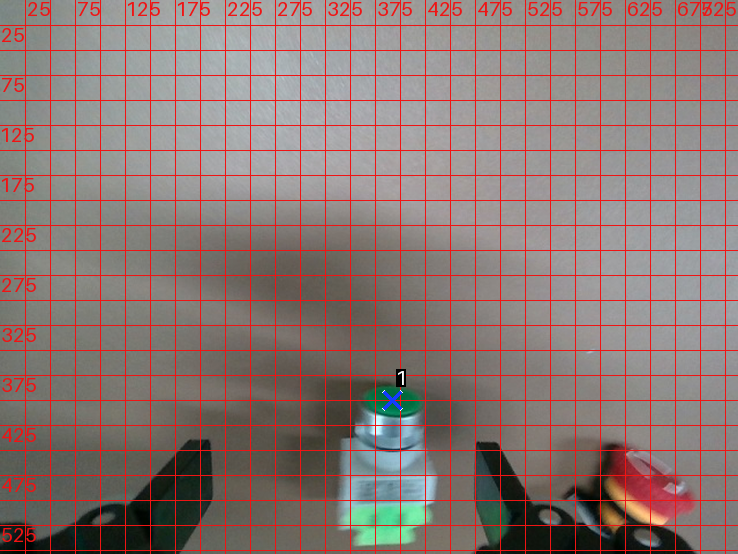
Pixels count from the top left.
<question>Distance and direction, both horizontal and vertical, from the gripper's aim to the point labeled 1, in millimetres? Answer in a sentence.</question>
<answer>Aligning the claw with the point labeled 1 in the gripper frame takes 19mm right and 8mm up.</answer>
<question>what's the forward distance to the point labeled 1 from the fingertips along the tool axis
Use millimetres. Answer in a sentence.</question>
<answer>The remaining forward travel before the fingers are even with the point labeled 1 is 31mm.</answer>
